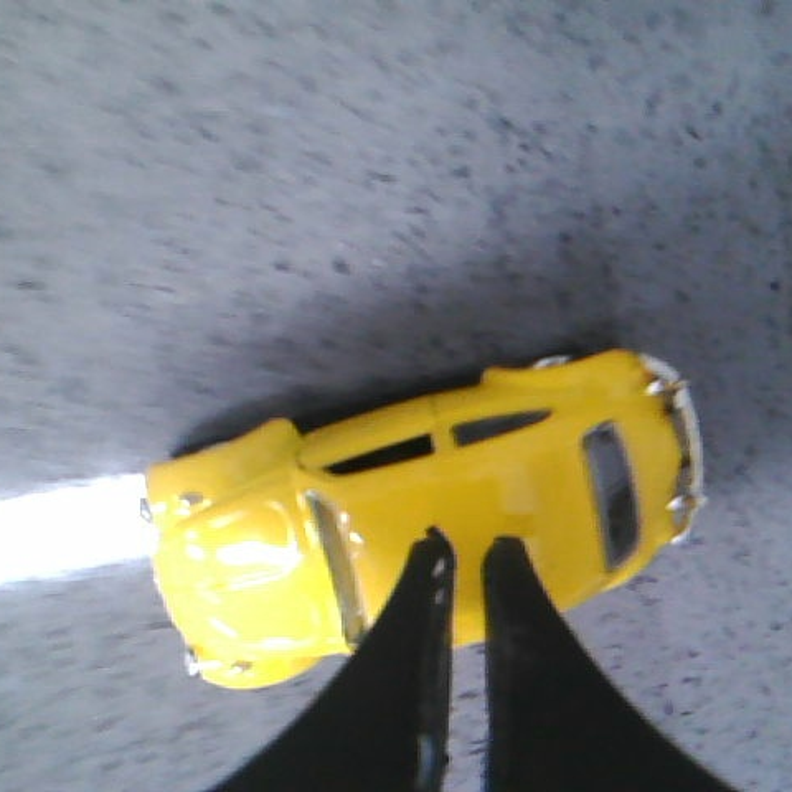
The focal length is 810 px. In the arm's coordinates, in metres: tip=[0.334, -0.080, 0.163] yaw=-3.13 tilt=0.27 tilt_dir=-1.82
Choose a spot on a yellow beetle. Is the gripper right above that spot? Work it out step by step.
Yellow beetle: pixel (286, 528)
Going straight down, the gripper lands at: (442, 501)
Error right in the picture: about -0.029 m
Error up in the picture: about 0.005 m, ignoring height (the point only appears below the landing spot because of the viewpoint)
Picture right, in the arm's axes = (cos(yaw), sin(yaw)) = (cos(-3.13), sin(-3.13)) = (-1.000, -0.012)
Picture up, in the arm's axes = (-sin(yaw), cos(yaw)) = (0.012, -1.000)
Move = error right * picture right + error up * picture up = -0.029 * (-1.000, -0.012) + 0.005 * (0.012, -1.000) = (0.029, -0.005) m
Goal = tip + move = (0.334, -0.080) + (0.029, -0.005) = (0.363, -0.085) m
Length of the move = sqrt(0.029^2 + (-0.005)^2) = 0.029 m
Lined up (within 0.02 m)? 0.029 >= 0.02, so no
